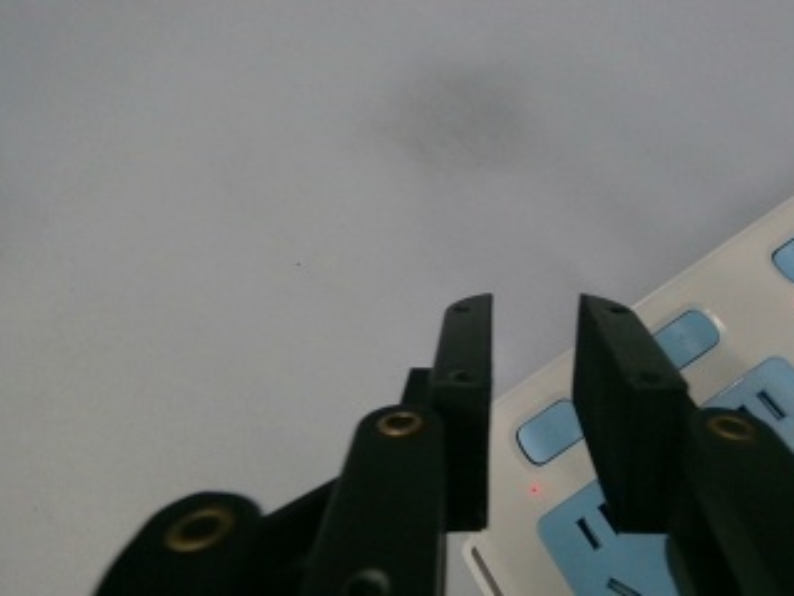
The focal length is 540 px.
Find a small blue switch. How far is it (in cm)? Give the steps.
Pixel: (549, 433)
Endpoints: (539, 416), (563, 451)
Span in the image = √((563 - 539)² + (451 - 416)²) = 42 px
Actual span ≈ 1.1 cm
Distance from the camera = focal length · actual span / span in the image = 540 · 1.1 / 42 = 14.1 cm
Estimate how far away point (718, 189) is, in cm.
18.3
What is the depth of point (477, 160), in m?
0.20
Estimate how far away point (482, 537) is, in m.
0.13
